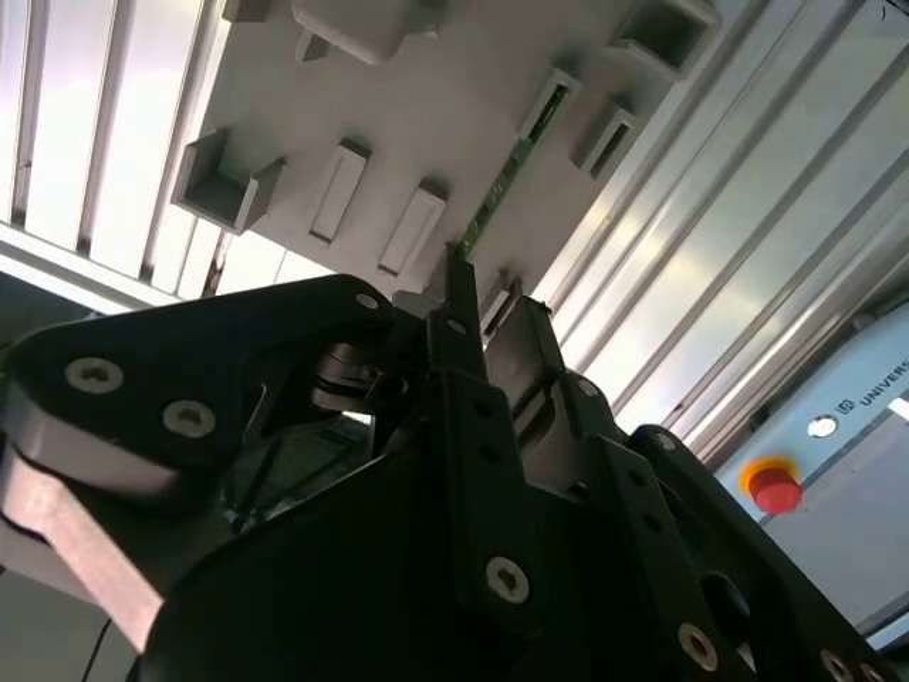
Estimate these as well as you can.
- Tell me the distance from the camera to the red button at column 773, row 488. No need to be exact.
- 35 cm
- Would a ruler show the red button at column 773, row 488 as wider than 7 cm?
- no
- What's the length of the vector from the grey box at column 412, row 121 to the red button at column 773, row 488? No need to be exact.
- 31 cm
